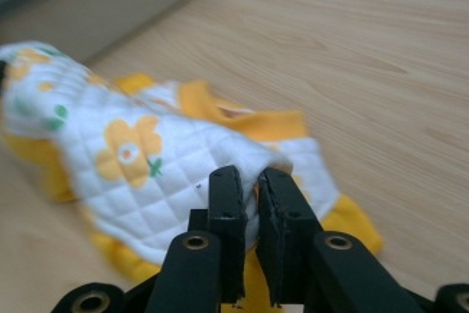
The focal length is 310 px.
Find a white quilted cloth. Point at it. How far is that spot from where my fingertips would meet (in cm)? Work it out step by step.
Where the fingertips would meet: at (245, 191), depth ≈ 11.2 cm
White quilted cloth: at (143, 155), depth ≈ 13.4 cm
Forward = object depth − fingertip depth = 13.4 − 11.2 = 2.2 cm
Right of the fingertips ≈ -4.2 cm
Down from the fingertips ≈ -1.4 cm
Total distance = √(forward² + right² + down²) = √(2.2² + (-4.2)² + (-1.4)²) = 4.9 cm
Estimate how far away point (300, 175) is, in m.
0.179
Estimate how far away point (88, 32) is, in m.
0.310
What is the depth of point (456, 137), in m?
0.206
